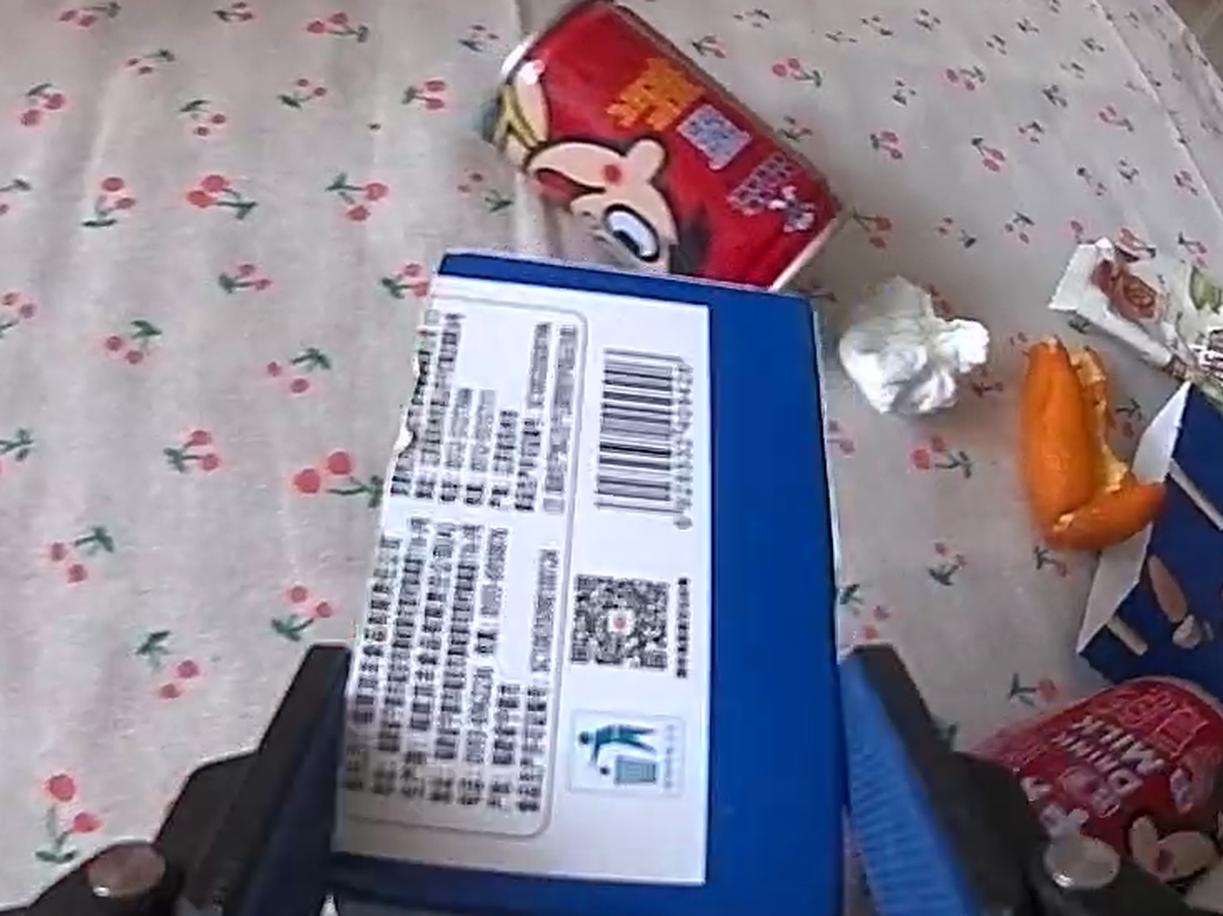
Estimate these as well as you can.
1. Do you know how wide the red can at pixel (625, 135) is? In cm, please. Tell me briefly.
Something like 4.5 cm.
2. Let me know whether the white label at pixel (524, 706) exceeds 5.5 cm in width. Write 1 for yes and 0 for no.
0
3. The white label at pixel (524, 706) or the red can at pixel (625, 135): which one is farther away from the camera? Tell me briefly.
The red can, I'd say.
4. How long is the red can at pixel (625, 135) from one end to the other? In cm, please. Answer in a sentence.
I'd guess 8.4 cm.
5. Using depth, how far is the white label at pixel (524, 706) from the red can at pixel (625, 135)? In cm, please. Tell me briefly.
Roughly 15.7 cm in a straight line.
